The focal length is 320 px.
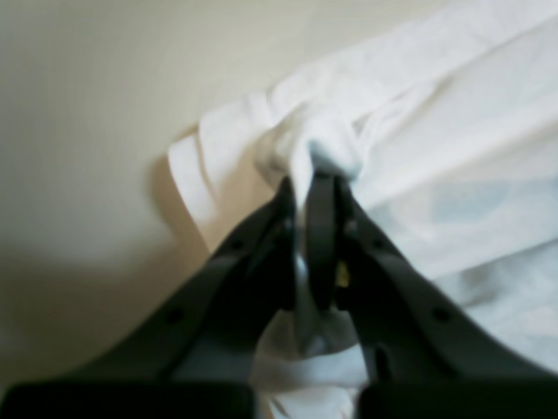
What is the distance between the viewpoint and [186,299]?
69mm

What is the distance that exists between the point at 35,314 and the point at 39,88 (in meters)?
0.146

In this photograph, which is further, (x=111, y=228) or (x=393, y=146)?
(x=111, y=228)

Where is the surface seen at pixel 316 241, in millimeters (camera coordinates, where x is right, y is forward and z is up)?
(12, 98, -10)

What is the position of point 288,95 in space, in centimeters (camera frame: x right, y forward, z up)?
(0.5, 14.4, 5.1)

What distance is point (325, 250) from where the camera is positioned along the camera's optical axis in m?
0.097

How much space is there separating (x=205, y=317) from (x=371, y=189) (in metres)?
0.091

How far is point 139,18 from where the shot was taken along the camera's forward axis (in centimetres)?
16.1

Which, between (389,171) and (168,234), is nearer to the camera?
(389,171)

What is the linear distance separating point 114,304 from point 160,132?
0.109m

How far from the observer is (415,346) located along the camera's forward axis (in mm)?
58

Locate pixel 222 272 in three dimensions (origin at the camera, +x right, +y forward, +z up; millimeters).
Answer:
(-13, 77, -15)

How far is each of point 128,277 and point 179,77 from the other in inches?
4.55

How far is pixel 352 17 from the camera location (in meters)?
0.127

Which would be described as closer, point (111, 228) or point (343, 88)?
point (343, 88)

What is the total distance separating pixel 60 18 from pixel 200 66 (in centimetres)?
8.7

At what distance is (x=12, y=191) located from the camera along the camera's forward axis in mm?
211

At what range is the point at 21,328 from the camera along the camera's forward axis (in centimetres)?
23.6

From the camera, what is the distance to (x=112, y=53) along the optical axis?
17.0 centimetres

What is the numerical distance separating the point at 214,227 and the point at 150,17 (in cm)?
10.6

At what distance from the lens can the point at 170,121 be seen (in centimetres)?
16.5
